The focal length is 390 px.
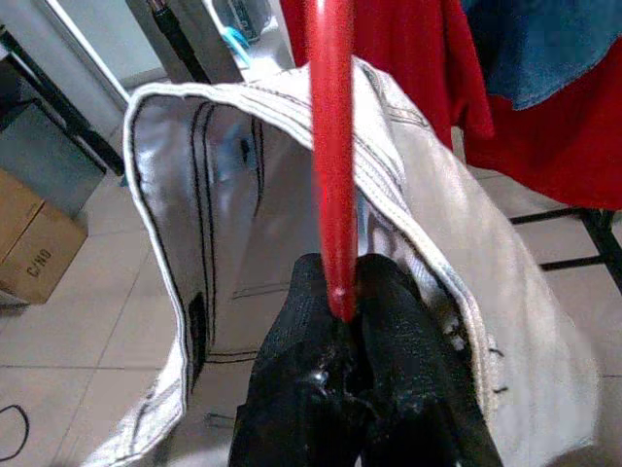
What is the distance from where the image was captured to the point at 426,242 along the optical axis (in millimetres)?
75

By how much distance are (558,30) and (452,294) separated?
500 millimetres

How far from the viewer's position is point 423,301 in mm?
75

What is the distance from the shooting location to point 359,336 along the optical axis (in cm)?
6.4

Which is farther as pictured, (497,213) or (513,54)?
(513,54)

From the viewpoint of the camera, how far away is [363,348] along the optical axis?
6.4 centimetres

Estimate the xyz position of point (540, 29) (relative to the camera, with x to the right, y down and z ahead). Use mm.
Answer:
(261, -227, 444)

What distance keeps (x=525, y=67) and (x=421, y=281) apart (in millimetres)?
509

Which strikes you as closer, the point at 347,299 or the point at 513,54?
the point at 347,299

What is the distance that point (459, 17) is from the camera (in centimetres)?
41.8

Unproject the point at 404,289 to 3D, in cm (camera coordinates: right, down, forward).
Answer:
(1.7, 1.0, 7.0)

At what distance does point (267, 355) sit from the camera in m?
0.06

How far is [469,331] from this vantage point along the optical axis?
7.2cm

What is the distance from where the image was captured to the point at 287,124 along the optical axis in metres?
0.08

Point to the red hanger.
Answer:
(330, 146)

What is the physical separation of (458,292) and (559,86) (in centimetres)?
51.4

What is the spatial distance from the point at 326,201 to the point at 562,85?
531 millimetres

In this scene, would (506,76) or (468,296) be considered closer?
(468,296)
